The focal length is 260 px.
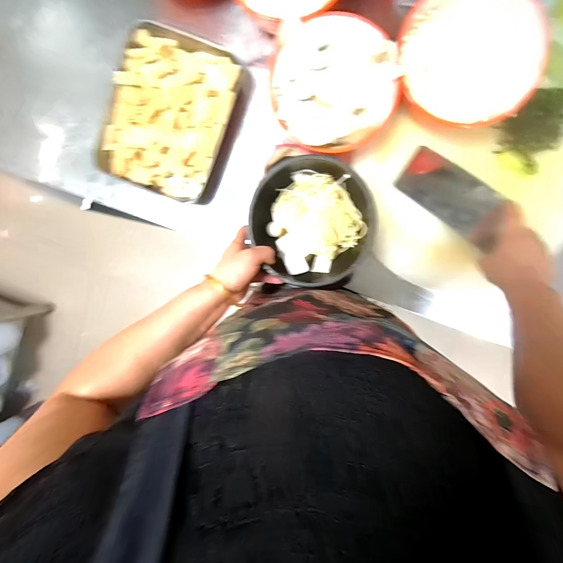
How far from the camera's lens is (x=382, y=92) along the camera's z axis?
356mm

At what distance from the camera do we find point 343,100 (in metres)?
0.36

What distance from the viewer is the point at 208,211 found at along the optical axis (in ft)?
5.14

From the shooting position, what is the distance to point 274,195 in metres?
0.41

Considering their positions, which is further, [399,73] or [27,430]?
[399,73]

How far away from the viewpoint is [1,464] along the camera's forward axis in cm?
20.1

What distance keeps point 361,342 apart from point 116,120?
544 mm

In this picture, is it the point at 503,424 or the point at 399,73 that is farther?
the point at 399,73

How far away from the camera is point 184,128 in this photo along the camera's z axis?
0.44 meters

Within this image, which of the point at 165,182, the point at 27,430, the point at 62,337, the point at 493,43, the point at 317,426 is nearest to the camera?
the point at 317,426

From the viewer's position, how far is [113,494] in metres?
0.12

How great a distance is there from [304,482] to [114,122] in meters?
0.57

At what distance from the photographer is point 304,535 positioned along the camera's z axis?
4.33 inches

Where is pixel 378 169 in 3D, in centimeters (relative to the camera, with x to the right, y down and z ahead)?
(16.6, -19.3, 44.7)

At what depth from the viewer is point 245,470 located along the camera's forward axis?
126 millimetres

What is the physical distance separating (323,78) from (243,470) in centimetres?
43.0

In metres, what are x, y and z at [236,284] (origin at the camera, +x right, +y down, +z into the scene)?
(-0.057, 0.003, 0.326)

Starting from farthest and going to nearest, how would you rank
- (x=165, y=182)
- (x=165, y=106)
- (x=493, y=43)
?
(x=165, y=182) → (x=165, y=106) → (x=493, y=43)

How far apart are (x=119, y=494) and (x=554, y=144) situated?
674mm

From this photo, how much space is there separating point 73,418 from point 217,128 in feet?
1.42

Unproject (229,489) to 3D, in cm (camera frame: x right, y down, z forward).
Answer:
(-2.4, 9.6, 12.1)

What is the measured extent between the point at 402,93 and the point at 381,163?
100mm

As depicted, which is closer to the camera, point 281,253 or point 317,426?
point 317,426
